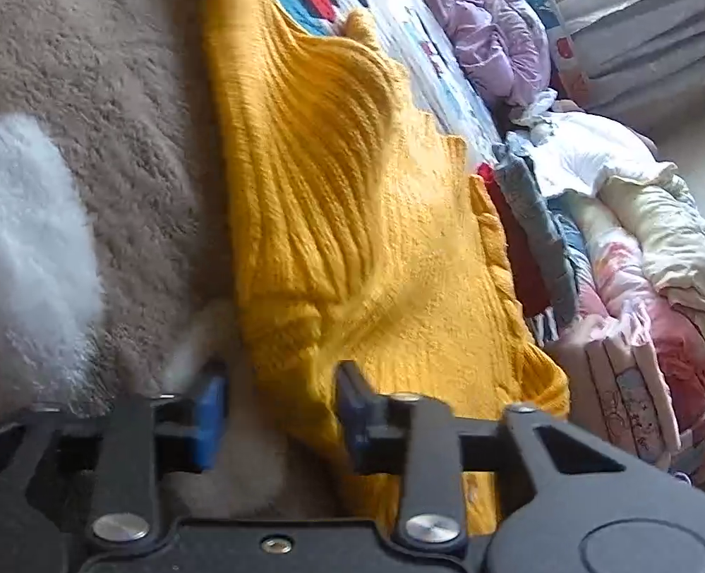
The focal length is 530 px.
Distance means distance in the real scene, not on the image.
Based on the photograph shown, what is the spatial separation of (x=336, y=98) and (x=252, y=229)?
0.249 ft

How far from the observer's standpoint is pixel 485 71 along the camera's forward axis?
57.13 inches

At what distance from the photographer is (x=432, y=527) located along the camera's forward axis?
2.52 inches

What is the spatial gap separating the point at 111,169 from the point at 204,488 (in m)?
0.094

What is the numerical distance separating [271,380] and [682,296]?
1.006 metres

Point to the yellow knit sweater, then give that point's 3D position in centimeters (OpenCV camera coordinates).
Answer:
(346, 193), at (-0.2, -3.4, 19.3)

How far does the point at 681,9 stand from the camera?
1.576 m

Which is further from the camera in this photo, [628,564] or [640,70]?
[640,70]

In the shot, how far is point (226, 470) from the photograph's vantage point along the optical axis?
0.144 metres

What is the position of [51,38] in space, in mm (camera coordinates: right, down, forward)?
(-87, -73, 122)

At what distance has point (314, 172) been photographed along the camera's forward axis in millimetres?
189

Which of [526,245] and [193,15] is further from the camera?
[526,245]

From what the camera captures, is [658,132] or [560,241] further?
[658,132]

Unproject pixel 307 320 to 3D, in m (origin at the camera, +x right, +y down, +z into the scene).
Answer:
(-0.014, 0.011, 0.163)

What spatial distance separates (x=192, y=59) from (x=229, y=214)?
0.226 ft

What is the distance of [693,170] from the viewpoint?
70.61 inches

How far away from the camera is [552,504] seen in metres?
0.068

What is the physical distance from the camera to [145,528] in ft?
0.194
